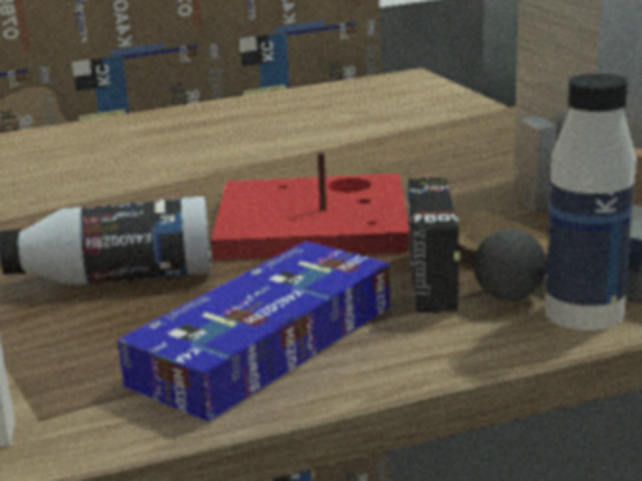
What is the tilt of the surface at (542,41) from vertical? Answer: ~0 degrees
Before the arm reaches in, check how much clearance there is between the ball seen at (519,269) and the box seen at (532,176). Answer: ~12.0 centimeters
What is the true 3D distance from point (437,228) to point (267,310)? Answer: ~11.1 centimeters
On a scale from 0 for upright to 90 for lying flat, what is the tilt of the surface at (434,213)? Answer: ~90 degrees
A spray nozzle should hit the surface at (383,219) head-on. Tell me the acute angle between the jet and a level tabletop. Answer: ~90 degrees
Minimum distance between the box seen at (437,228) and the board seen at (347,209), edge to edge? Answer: ~0.5 centimeters
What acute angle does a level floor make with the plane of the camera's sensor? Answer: ~68 degrees
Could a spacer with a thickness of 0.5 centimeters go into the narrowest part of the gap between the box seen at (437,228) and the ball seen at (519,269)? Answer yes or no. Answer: yes
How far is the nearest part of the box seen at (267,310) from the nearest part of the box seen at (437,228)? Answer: ~1.5 centimeters
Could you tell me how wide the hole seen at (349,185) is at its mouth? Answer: ~3.3 centimeters
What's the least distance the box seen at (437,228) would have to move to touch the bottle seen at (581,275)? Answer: ~4.9 centimeters
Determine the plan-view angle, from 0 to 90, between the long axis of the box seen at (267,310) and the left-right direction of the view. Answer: ~52 degrees
